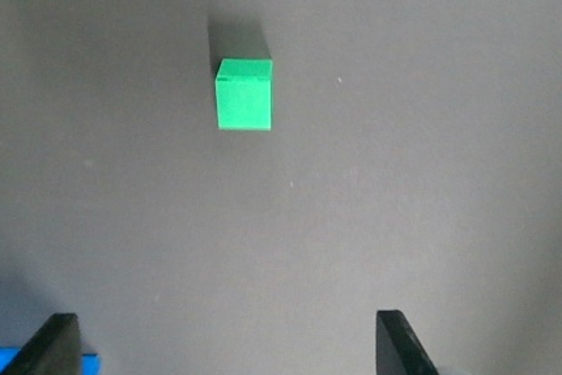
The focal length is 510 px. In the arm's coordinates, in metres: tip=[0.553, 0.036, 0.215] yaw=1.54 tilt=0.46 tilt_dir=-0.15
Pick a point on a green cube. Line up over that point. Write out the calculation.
Green cube: pixel (245, 79)
Going straight down, the gripper lands at: (261, 97)
Offset right in the picture ≈ -0.010 m
Offset up in the picture ≈ 0.012 m
Picture right, in the arm's axes = (cos(yaw), sin(yaw)) = (cos(1.54), sin(1.54)) = (0.031, 1.000)
Picture up, in the arm's axes = (-sin(yaw), cos(yaw)) = (-1.000, 0.031)
Move = offset right × picture right + offset up × picture up = -0.010 × (0.031, 1.000) + 0.012 × (-1.000, 0.031) = (-0.012, -0.010) m
New position = tip + move = (0.553, 0.036) + (-0.012, -0.010) = (0.541, 0.026) m
Length of the move = √((-0.012)² + (-0.010)²) = 0.016 m
Lined up before moving (within 0.02 m)? 0.016 < 0.02, so yes
